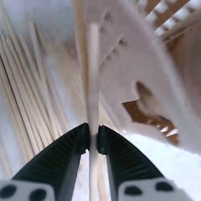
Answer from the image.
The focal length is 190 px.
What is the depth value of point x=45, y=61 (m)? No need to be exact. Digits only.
0.22
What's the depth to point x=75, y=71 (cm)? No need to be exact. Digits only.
23
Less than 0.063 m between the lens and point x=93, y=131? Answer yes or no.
No
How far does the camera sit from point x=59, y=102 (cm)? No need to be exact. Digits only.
22
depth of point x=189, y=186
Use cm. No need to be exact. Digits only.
25
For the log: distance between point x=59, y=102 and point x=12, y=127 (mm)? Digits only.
59
